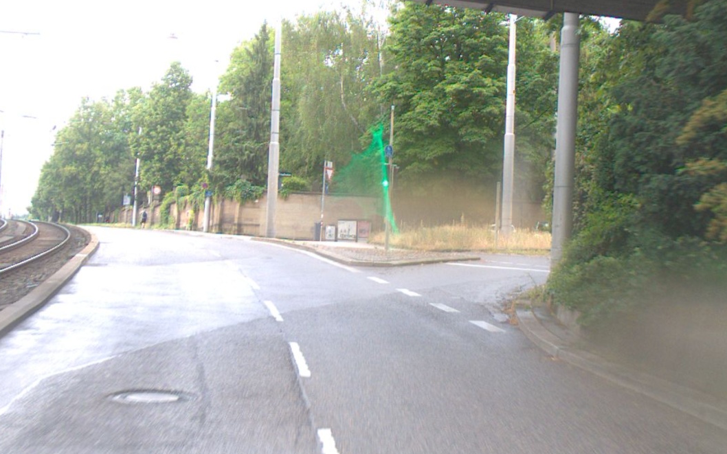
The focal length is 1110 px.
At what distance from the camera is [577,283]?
17647 millimetres

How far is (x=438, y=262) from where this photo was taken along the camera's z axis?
31.6m

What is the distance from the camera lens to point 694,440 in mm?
8121

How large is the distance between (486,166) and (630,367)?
162 feet

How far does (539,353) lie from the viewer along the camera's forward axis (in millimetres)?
13806

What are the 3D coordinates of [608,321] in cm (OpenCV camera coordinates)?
(305, 113, 1387)

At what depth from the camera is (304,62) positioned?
6765 cm

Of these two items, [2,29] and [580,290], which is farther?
[2,29]

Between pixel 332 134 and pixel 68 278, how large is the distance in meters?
45.3

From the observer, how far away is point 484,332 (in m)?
16.0

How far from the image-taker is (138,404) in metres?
9.44

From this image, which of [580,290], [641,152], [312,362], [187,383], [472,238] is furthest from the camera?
[472,238]

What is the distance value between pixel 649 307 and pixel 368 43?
5876 centimetres

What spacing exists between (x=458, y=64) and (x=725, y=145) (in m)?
49.4

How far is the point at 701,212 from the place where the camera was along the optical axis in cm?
1283

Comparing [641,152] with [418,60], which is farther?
[418,60]

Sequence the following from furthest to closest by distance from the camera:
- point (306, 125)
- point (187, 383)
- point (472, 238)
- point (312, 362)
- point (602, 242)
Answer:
point (306, 125), point (472, 238), point (602, 242), point (312, 362), point (187, 383)

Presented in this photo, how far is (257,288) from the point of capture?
2208 centimetres

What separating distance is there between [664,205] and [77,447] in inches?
316

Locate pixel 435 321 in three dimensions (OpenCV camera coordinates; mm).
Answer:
(1126, 1405, 17334)

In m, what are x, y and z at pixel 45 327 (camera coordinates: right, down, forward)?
(-4.21, 1.27, 14.62)

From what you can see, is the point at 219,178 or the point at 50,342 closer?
the point at 50,342

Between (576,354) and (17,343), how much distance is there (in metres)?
6.59
